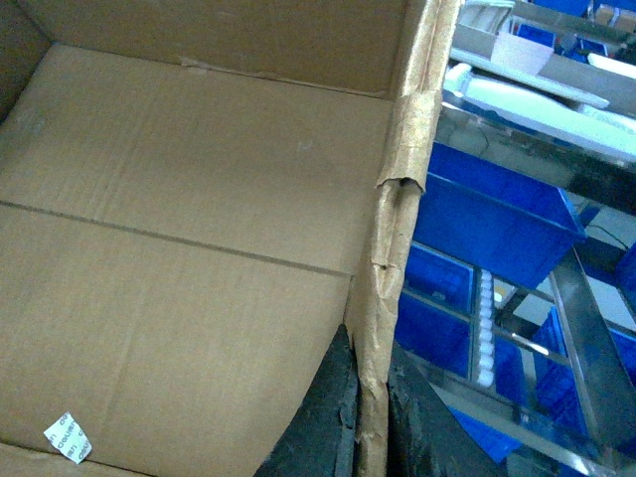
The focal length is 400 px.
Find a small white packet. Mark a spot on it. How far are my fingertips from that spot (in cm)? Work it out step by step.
Where the fingertips would meet: pixel (359, 337), depth ≈ 10.1 cm
Small white packet: pixel (63, 435), depth ≈ 24.3 cm
Ahead = object depth − fingertip depth = 24.3 − 10.1 = 14.2 cm
Right of the fingertips ≈ -16.7 cm
Down from the fingertips ≈ 9.2 cm
Total distance = √(ahead² + right² + down²) = √(14.2² + (-16.7)² + 9.2²) = 23.8 cm
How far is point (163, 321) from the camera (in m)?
0.259
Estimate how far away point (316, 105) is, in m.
0.318
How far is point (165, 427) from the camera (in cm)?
24.2
